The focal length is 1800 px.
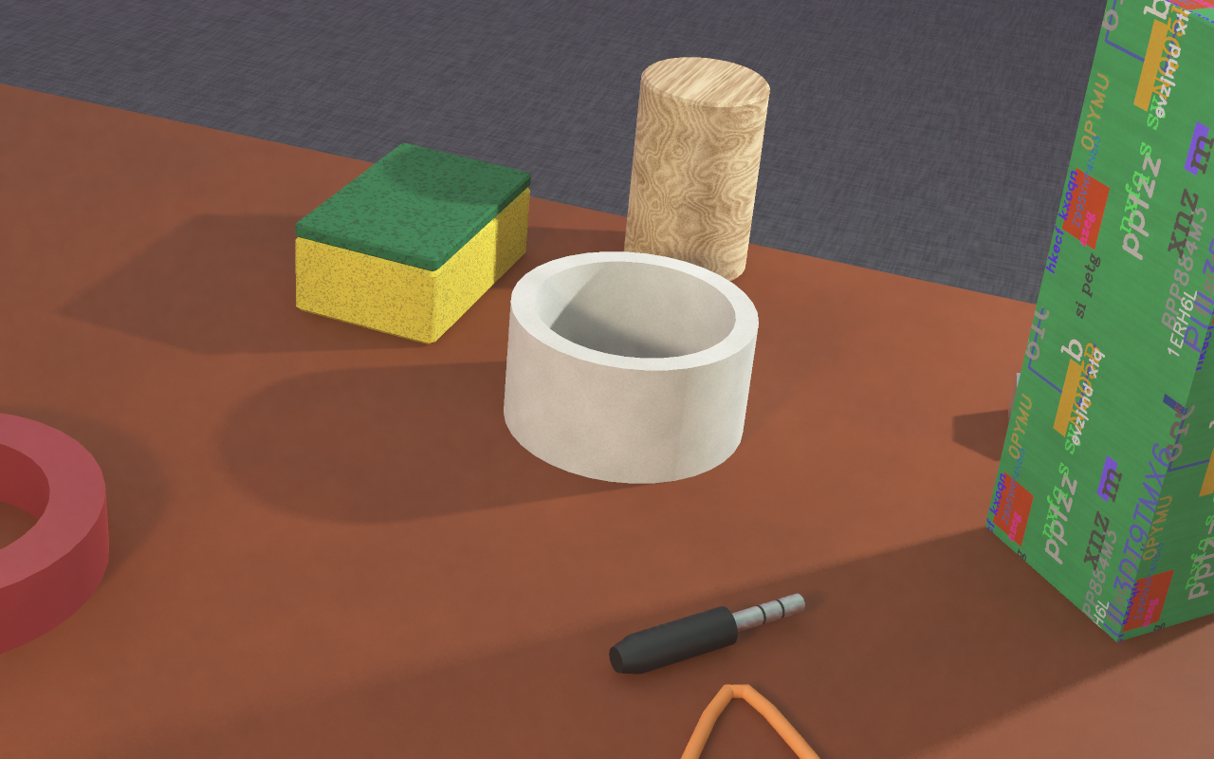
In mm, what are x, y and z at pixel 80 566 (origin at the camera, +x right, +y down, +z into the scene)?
(-165, 59, 563)

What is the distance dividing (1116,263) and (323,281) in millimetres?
323

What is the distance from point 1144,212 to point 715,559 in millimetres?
184

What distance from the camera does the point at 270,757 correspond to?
1.700ft

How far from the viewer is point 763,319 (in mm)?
777

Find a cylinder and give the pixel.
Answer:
(696,162)

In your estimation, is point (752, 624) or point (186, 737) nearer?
point (186, 737)

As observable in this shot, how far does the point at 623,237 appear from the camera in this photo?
0.835 m

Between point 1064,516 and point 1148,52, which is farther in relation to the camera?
point 1064,516

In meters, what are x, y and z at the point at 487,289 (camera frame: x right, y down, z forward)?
(-0.052, -0.039, 0.773)

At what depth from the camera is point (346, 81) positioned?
8.638 ft

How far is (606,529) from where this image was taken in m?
0.631

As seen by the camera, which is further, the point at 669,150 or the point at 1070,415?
the point at 669,150

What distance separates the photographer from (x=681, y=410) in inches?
25.42

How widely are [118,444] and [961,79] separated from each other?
2387mm

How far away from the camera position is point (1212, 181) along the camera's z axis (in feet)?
1.729

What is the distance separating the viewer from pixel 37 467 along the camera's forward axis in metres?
0.594

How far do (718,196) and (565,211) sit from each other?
0.344 ft
